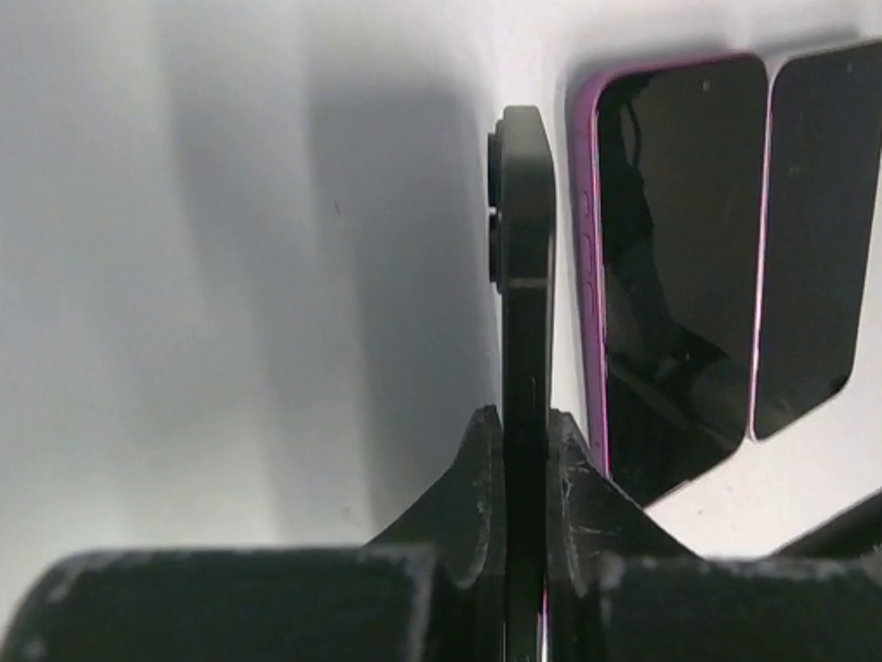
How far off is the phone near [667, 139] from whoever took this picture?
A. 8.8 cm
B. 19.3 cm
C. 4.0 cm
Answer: B. 19.3 cm
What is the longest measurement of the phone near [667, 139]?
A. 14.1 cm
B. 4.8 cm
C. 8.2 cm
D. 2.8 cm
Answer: A. 14.1 cm
